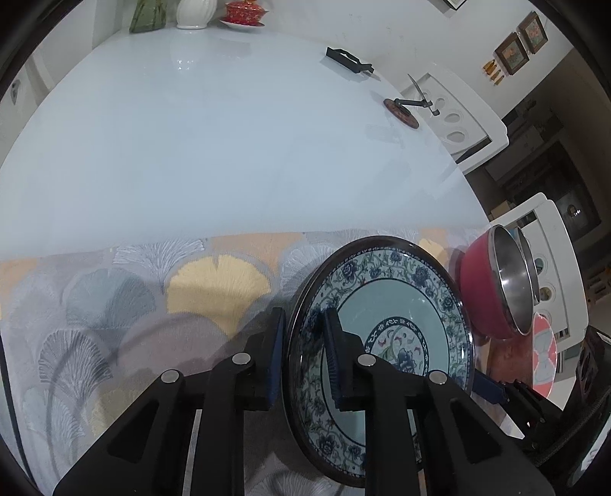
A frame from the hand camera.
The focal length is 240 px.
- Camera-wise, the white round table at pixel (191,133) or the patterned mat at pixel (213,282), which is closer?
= patterned mat
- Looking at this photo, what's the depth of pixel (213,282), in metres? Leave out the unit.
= 0.118
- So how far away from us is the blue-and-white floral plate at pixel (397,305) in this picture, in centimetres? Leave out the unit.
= 15.5
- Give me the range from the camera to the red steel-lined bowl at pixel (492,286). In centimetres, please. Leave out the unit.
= 14.7
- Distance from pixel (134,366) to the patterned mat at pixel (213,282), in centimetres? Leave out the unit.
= 6.4
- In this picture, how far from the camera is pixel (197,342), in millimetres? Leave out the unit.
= 102
